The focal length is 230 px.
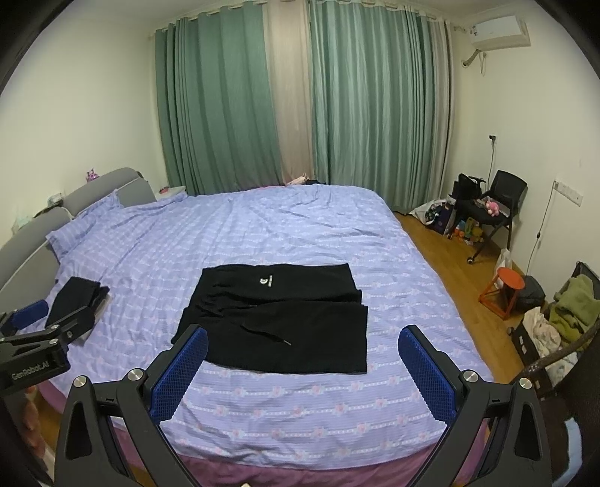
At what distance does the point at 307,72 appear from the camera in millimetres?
1771

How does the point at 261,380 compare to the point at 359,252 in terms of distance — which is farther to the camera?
the point at 359,252

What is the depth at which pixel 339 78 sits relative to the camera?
177.1 centimetres

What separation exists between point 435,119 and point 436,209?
1.05 m

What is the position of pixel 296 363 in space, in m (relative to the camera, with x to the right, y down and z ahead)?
(-0.015, 0.253, 0.505)

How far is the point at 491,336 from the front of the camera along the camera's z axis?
1.06 m

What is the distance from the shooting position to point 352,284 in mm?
738

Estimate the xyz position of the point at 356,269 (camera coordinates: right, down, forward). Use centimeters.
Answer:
(19.3, 4.6, 82.0)

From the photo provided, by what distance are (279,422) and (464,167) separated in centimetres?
290.8

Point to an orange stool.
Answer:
(503, 288)

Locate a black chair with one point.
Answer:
(509, 186)

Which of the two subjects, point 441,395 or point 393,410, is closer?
point 441,395

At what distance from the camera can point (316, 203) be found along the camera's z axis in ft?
4.50

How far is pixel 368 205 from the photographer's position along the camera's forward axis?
1.38 m

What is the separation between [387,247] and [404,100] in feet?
6.46

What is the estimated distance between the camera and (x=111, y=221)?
3.455 ft

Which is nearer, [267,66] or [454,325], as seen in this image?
[454,325]

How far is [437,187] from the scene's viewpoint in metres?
2.36

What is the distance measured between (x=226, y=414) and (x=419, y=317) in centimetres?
58.7
